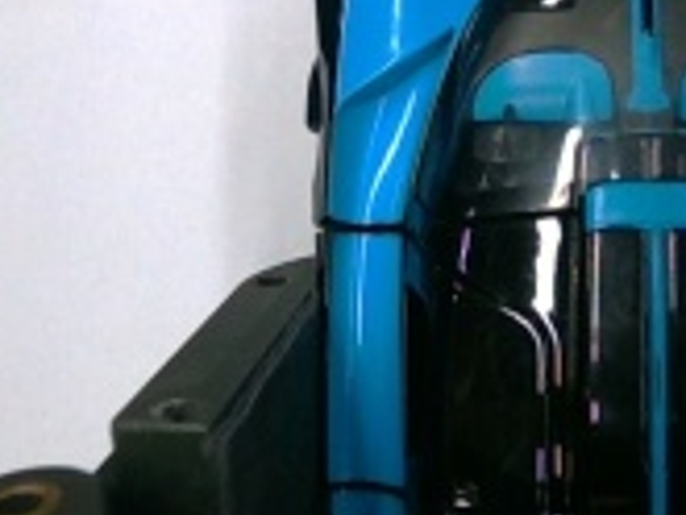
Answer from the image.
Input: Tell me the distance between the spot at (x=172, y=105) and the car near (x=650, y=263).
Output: approx 8 cm
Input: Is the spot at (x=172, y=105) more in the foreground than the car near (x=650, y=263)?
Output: no
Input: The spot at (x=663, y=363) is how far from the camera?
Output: Looks like 6 cm.
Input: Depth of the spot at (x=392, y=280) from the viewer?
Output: About 7 cm.
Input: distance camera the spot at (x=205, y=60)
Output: Roughly 13 cm.
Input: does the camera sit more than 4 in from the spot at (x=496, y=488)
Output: no
